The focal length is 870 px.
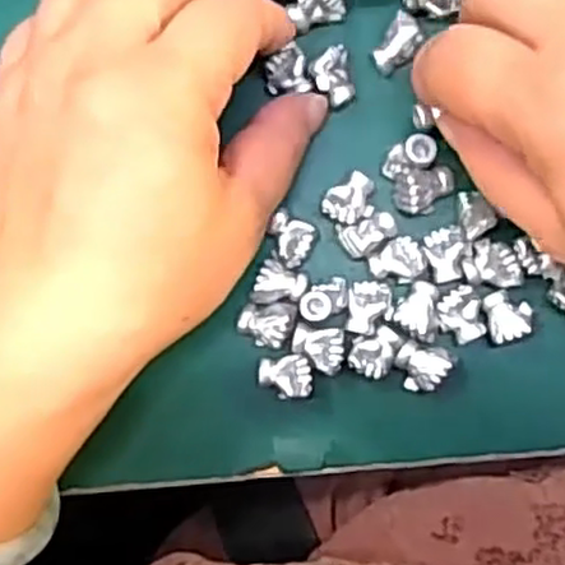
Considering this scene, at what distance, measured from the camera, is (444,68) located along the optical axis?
22.8 centimetres

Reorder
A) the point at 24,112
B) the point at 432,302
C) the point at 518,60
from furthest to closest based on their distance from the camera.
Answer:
the point at 432,302, the point at 24,112, the point at 518,60

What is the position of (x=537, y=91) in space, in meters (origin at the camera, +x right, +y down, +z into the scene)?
(0.059, -0.044, 0.201)

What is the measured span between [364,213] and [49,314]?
0.104 meters

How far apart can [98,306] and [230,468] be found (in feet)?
0.289

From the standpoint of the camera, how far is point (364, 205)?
0.274m

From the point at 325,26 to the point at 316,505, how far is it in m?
0.161

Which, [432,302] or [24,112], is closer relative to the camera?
[24,112]

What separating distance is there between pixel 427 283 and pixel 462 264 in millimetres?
12

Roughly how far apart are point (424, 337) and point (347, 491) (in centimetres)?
6.5

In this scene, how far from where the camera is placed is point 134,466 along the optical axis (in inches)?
11.22

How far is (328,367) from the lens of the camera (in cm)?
27.0

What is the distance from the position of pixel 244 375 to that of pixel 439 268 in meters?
0.071

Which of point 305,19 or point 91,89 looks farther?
point 305,19

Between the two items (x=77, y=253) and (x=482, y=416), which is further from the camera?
(x=482, y=416)

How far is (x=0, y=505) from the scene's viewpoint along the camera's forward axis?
0.761 feet

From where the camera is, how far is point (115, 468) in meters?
0.285

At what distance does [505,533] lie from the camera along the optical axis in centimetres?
21.7

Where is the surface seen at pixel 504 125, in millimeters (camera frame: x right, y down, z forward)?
(54, -38, 212)

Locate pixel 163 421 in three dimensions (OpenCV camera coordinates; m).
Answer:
(-0.039, 0.045, 0.286)

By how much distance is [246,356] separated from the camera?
27.8cm

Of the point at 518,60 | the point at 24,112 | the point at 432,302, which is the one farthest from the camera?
the point at 432,302

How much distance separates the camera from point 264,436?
0.919ft
